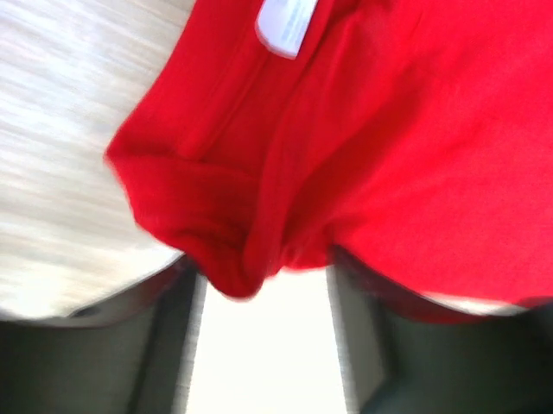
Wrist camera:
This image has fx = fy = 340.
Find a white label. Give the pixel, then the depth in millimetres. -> (290, 22), 109 millimetres
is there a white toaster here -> No.
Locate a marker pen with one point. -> Marker pen not visible.
